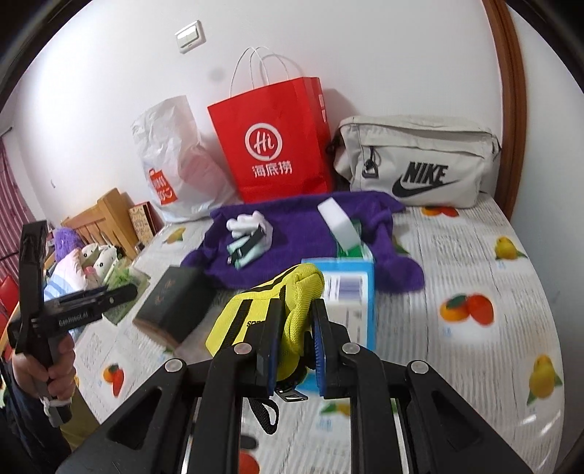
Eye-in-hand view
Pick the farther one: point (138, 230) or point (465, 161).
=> point (138, 230)
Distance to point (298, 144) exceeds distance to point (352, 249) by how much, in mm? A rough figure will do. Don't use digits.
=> ninety-four millimetres
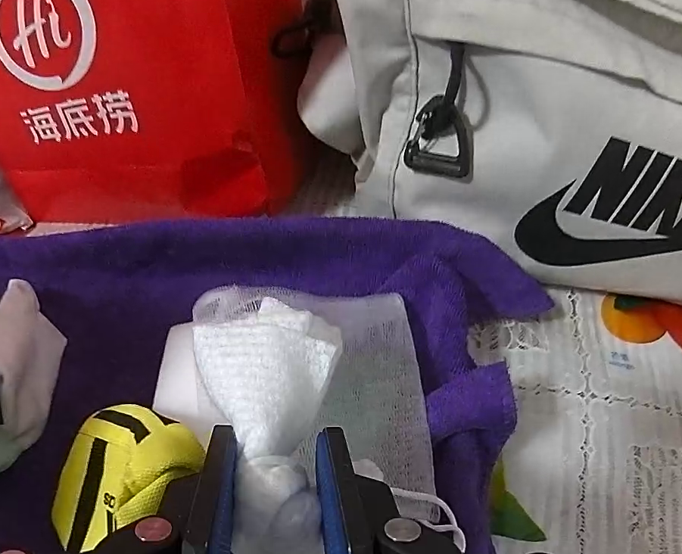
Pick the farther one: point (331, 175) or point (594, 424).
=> point (331, 175)
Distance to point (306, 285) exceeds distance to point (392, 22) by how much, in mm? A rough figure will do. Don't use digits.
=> thirty-nine millimetres
